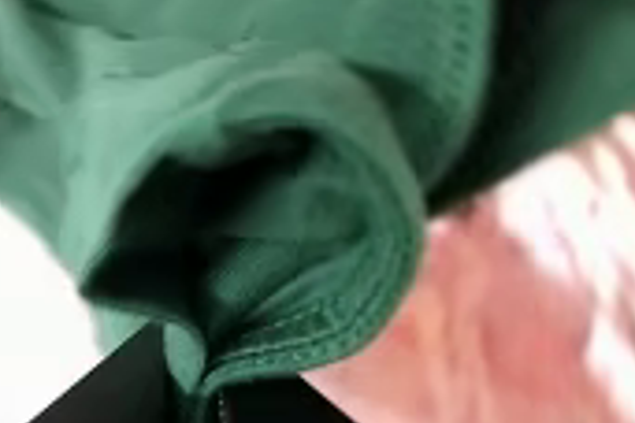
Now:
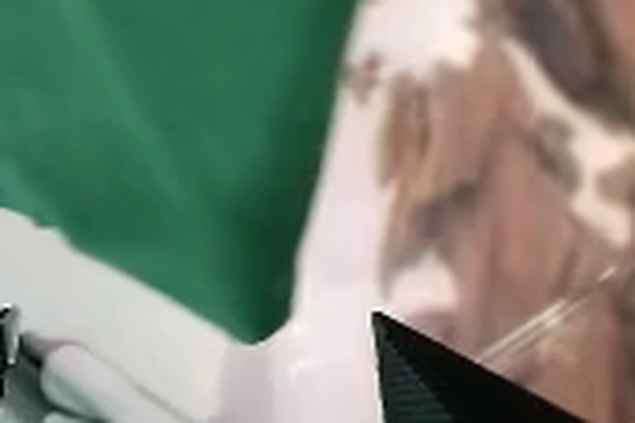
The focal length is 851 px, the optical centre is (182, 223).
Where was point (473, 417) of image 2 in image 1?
on the gripper
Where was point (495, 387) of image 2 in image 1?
on the gripper
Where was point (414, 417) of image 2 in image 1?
on the gripper
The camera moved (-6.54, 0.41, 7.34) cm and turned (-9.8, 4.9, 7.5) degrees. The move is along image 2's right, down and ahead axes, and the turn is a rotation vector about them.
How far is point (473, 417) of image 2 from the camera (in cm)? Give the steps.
Match in image 1: it moves with the camera, so can't triangulate
Depth by eye ≈ 14.6 cm
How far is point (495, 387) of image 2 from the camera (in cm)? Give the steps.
Match in image 1: it moves with the camera, so can't triangulate
Depth by eye ≈ 15.8 cm
